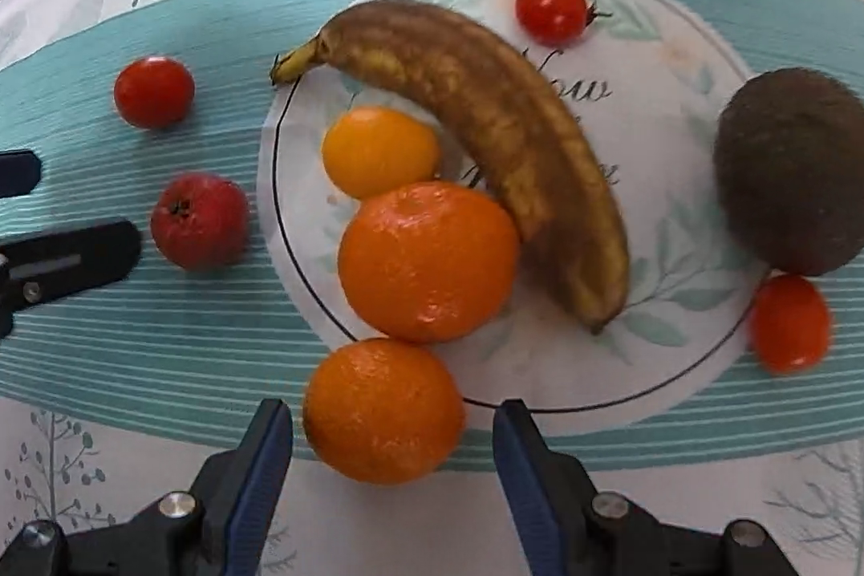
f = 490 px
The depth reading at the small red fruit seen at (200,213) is 14.4 cm.
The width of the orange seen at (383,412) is 4.0 cm.
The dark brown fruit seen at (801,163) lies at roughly 8.8 cm from the camera.
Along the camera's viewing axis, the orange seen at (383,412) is 11.0 cm out.
